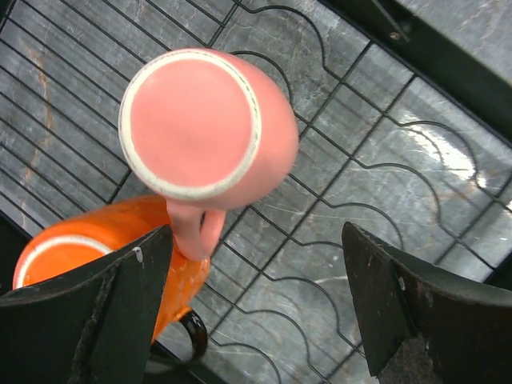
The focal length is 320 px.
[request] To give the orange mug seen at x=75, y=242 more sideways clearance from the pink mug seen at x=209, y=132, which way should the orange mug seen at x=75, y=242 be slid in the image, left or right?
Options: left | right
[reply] left
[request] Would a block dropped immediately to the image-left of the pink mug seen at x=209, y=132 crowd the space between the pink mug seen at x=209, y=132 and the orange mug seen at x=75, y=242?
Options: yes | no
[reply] yes
